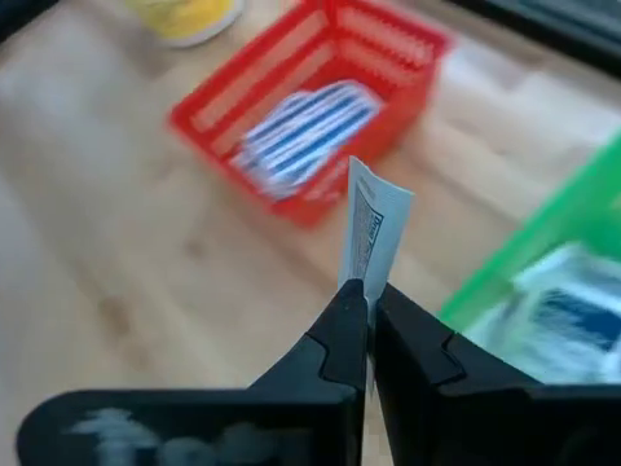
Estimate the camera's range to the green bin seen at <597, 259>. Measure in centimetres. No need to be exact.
21

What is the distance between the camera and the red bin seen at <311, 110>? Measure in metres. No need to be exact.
0.30

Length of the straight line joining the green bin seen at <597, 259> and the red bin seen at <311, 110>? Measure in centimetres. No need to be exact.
20

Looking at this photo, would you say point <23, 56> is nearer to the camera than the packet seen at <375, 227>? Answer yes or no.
No

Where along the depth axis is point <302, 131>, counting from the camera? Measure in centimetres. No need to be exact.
30

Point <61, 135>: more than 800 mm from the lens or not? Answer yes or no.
No

